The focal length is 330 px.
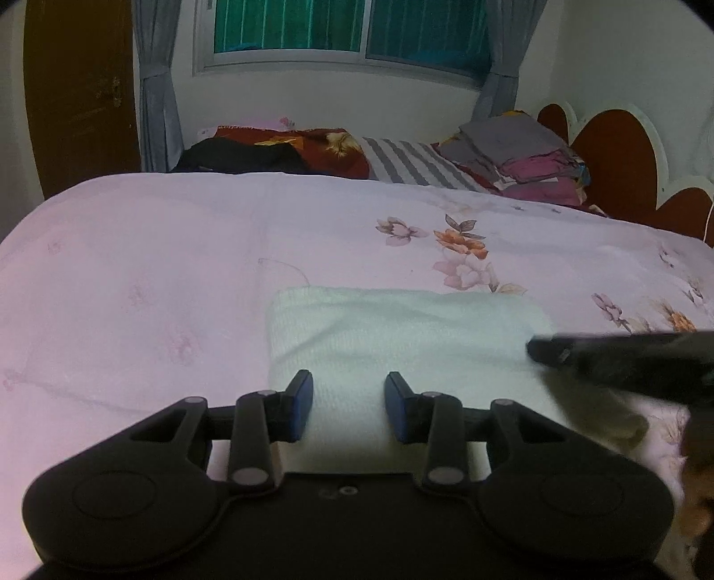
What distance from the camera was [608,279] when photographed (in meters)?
0.326

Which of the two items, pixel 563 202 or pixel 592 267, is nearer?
pixel 592 267

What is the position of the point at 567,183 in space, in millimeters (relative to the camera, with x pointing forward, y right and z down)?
(1200, 993, -540)

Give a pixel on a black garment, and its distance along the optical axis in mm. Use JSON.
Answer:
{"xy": [241, 156], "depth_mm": 866}

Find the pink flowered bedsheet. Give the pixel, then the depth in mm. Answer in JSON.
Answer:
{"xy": [134, 277], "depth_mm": 223}

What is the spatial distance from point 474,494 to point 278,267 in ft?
0.743

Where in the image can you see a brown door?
(80,89)

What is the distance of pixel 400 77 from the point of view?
1.477 metres

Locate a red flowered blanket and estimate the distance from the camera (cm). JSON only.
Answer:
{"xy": [321, 143], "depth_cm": 112.3}

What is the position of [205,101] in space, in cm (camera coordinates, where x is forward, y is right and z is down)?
(136.4, -74.5, -103.7)

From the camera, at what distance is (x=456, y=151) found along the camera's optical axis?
1.524m

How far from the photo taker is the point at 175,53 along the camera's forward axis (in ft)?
3.713

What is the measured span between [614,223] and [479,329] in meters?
0.559

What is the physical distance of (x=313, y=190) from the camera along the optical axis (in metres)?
0.368

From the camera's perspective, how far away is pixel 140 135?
1.276 m

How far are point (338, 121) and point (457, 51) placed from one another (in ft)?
2.790

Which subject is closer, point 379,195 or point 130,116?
point 379,195

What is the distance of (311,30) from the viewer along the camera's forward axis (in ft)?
4.187

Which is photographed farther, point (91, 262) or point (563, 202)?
point (563, 202)

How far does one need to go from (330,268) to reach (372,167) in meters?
1.149

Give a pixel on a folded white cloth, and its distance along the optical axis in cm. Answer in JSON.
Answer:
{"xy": [402, 330], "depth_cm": 19.8}

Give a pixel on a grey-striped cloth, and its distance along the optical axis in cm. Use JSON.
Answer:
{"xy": [411, 165], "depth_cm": 135.5}

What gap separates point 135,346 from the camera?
17.7cm
